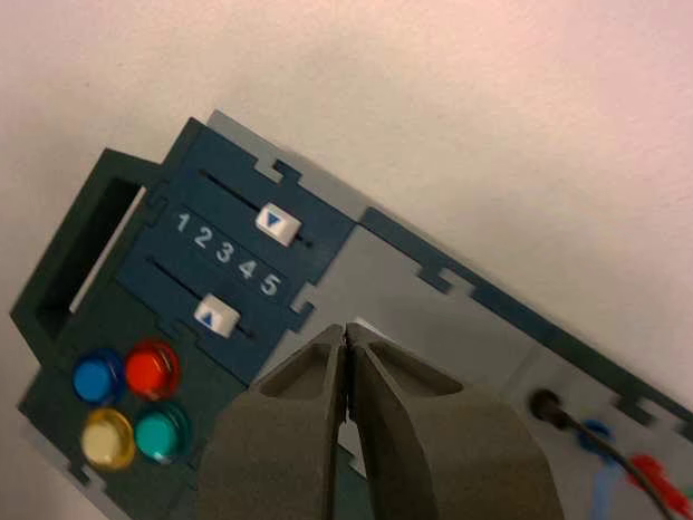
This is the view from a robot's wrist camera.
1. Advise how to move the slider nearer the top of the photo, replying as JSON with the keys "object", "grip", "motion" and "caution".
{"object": "top slider", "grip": "close the fingers lightly on both sides of the knob", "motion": "slide it along its straight slot", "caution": "avoid pushing sideways or pulling the knob upwards"}
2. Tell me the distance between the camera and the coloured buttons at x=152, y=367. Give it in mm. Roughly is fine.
From where the picture was taken, the coloured buttons at x=152, y=367 are about 241 mm away.
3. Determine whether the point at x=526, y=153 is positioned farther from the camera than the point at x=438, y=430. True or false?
true
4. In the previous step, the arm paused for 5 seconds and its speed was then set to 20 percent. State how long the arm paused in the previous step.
5 seconds
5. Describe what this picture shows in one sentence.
A gripper with two dark fingers is held over a board of interlocking panels with two sliders, four round coloured buttons, a handle and a cable, resting on a pale surface.
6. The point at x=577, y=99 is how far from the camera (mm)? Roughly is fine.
The distance from the camera to the point at x=577, y=99 is 299 mm.
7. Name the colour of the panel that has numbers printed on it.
Dark blue
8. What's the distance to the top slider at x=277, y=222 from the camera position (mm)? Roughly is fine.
The camera depth at the top slider at x=277, y=222 is 225 mm.
